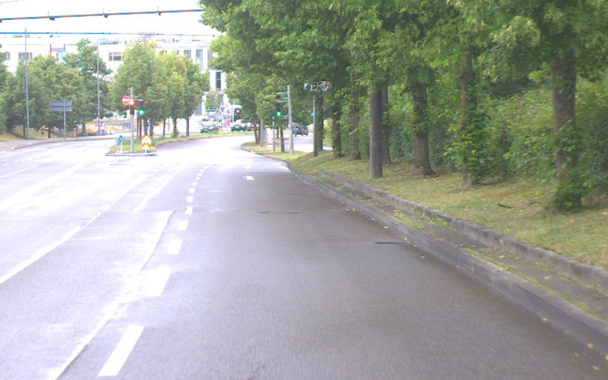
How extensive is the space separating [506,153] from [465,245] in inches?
411

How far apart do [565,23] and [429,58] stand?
46.8 feet

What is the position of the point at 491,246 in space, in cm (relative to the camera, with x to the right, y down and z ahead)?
(219, 65, 2296)

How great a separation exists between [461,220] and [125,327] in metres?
12.7

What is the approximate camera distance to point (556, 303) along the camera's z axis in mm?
16000

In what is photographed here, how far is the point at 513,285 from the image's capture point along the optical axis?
62.1 feet

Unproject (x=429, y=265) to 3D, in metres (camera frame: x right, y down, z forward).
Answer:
(1.40, 0.84, 21.98)

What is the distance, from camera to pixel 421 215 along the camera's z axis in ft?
98.5

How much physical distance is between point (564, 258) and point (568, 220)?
4407 mm

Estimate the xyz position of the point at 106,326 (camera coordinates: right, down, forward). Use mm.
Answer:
(-1529, 1054, 15245)

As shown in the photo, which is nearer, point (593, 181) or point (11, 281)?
point (11, 281)

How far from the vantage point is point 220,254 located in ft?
78.8

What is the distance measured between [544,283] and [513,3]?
4770 mm

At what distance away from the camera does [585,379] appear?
12.4 meters

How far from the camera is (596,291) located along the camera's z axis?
1657 cm

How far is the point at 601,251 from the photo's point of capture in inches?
718

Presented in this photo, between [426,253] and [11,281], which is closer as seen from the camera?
[11,281]

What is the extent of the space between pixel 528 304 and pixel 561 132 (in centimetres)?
1260

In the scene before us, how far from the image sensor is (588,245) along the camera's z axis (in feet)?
63.3

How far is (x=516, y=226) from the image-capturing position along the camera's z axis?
2331 cm
